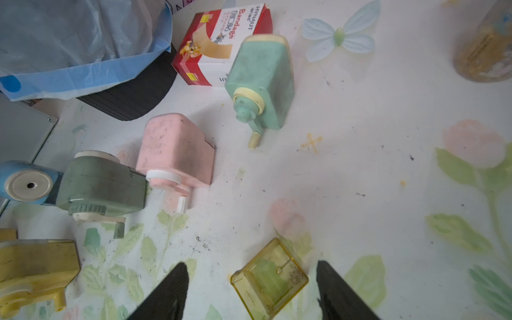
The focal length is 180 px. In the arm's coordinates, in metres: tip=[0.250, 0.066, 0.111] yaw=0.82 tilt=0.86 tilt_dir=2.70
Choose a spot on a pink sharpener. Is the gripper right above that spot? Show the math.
Pink sharpener: at (176, 154)
Going straight down, the gripper lands at: (284, 253)
Gap right in the image ≈ -0.092 m
Gap up in the image ≈ 0.087 m
Image right, in the arm's axes = (cos(yaw), sin(yaw)) = (cos(0.82), sin(0.82)) = (0.682, 0.731)
Image up, in the arm's axes = (-sin(yaw), cos(yaw)) = (-0.731, 0.682)
Move = gap right × image right + gap up × image up = -0.092 × (0.682, 0.731) + 0.087 × (-0.731, 0.682) = (-0.126, -0.008) m
New position = tip + move = (0.250, 0.066) + (-0.126, -0.008) = (0.124, 0.058) m
Length of the move = √((-0.126)² + (-0.008)²) = 0.126 m
Lined up (within 0.02 m)? 0.126 ≥ 0.02, so no
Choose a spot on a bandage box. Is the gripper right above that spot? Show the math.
Bandage box: at (219, 29)
Going straight down, the gripper lands at: (284, 253)
Gap right in the image ≈ -0.075 m
Gap up in the image ≈ 0.284 m
Image right, in the arm's axes = (cos(yaw), sin(yaw)) = (cos(0.82), sin(0.82)) = (0.682, 0.731)
Image up, in the arm's axes = (-sin(yaw), cos(yaw)) = (-0.731, 0.682)
Move = gap right × image right + gap up × image up = -0.075 × (0.682, 0.731) + 0.284 × (-0.731, 0.682) = (-0.259, 0.139) m
New position = tip + move = (0.250, 0.066) + (-0.259, 0.139) = (-0.009, 0.205) m
Length of the move = √((-0.259)² + 0.139²) = 0.294 m
Lined up (within 0.02 m)? 0.294 ≥ 0.02, so no
